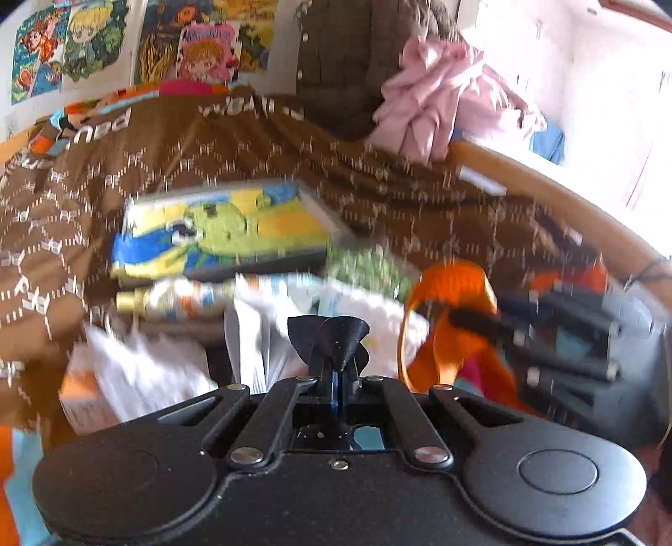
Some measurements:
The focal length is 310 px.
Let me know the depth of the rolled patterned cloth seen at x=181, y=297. 10.3 inches
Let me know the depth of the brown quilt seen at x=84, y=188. 18.1 inches
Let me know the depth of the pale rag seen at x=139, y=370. 8.0 inches
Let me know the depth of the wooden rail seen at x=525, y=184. 20.3 inches
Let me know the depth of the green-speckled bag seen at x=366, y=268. 15.9 inches
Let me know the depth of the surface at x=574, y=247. 14.8 inches
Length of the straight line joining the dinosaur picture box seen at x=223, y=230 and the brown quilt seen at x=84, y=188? 13.6 inches
